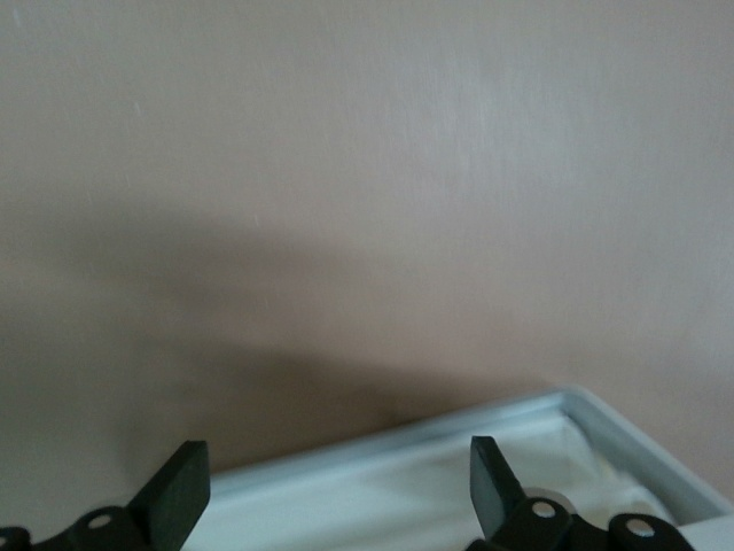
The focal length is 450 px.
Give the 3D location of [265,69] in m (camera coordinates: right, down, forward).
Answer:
(-0.052, -0.104, 0.218)

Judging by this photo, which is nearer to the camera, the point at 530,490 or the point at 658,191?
the point at 530,490

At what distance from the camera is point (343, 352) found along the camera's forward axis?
9.95 inches

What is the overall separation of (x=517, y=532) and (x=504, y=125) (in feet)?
0.637

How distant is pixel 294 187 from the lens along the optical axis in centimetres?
23.1

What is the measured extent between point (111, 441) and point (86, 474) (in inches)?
1.08

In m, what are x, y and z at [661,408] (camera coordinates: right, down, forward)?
(0.180, 0.079, 0.272)

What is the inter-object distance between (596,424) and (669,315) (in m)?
0.083

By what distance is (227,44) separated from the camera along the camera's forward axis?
0.214 meters

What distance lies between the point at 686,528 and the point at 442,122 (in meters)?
0.204

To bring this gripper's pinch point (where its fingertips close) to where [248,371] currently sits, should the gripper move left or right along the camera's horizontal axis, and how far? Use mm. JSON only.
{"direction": "left", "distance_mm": 59}

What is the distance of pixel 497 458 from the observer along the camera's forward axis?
13.1 cm

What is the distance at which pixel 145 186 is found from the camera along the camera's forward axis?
227mm

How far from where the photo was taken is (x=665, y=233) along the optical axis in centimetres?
24.7

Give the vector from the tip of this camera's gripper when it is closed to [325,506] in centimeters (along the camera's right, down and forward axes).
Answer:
(-1.4, 6.1, 7.7)

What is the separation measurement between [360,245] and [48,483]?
233 mm

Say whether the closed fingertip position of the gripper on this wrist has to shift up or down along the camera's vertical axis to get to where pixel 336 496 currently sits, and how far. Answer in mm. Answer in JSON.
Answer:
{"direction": "down", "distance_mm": 56}

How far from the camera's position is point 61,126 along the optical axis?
218 millimetres

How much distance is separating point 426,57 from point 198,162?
12.6 cm

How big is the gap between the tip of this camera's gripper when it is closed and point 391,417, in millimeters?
102

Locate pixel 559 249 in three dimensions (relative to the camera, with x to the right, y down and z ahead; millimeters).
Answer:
(105, -17, 246)

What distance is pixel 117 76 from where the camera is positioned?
21.5 centimetres

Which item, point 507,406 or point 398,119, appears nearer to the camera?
point 398,119

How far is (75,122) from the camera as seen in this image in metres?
0.218
